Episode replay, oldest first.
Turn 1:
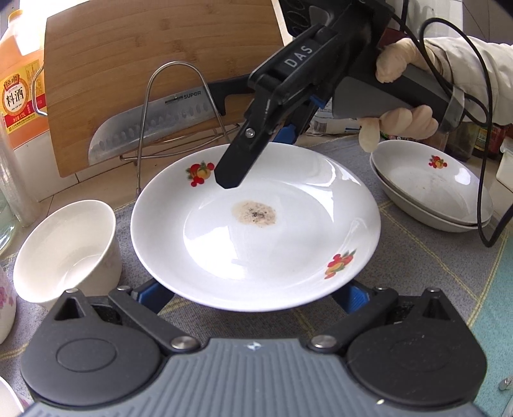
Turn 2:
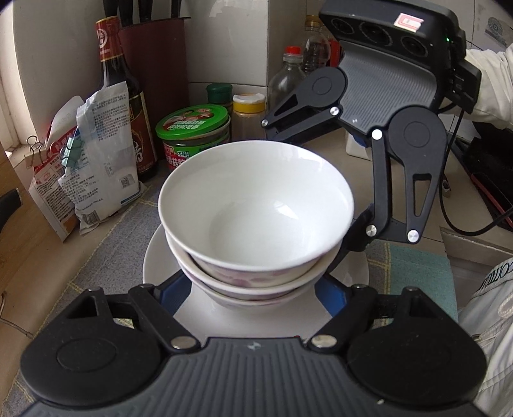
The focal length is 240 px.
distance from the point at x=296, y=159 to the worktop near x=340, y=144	306 mm
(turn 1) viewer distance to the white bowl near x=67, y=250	178 mm
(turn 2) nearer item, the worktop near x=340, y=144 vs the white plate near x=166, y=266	the white plate
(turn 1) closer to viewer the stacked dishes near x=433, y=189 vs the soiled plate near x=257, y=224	the soiled plate
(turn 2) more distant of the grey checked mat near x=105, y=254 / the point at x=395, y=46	the grey checked mat near x=105, y=254
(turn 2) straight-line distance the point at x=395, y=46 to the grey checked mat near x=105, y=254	323 mm
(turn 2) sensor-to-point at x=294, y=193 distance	166 mm
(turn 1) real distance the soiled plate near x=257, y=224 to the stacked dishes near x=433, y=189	267 mm
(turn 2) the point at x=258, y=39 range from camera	289 mm
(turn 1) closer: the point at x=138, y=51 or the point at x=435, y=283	the point at x=435, y=283
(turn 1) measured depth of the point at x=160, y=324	68 mm
